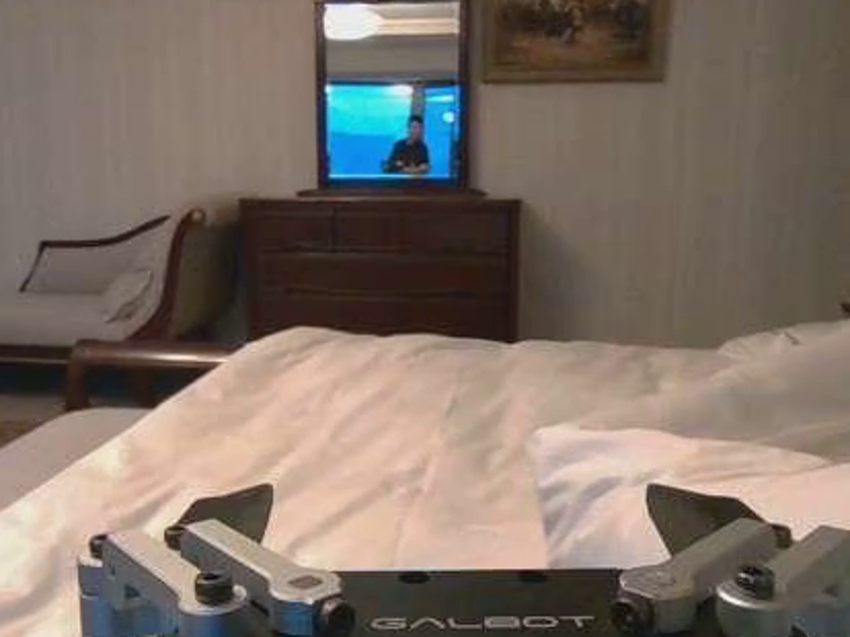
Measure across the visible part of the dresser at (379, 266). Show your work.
Actual span ~ 111.3 cm
Edge pixels: (242, 264), (515, 268)
Span in the image = sqrt((515 - 242)**2 + (268 - 264)**2) = 273 px
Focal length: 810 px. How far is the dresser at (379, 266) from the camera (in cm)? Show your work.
Depth = focal length * actual span / span in the image = 810 * 111.3 / 273 = 330.2 cm
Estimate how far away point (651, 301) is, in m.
3.662
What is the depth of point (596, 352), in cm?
171.7
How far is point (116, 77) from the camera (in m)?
3.745
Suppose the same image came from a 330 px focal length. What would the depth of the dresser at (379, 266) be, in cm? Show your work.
Depth = focal length * actual span / span in the image = 330 * 111.3 / 273 = 134.5 cm
